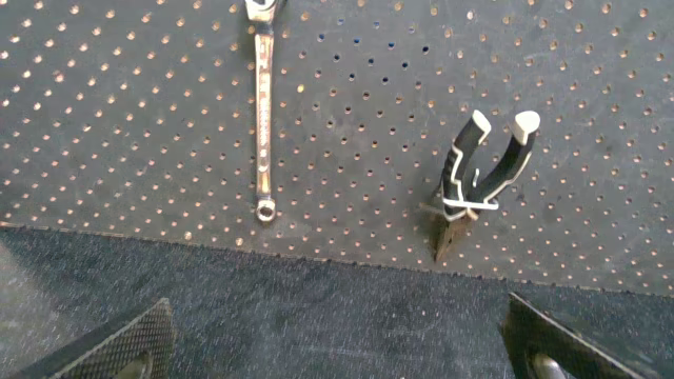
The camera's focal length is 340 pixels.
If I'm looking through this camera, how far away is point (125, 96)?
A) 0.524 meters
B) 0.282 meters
B
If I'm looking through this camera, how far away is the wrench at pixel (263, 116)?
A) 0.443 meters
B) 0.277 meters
B
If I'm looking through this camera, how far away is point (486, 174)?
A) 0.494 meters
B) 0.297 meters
B
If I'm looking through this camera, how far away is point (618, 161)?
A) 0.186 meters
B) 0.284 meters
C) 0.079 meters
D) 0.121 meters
B
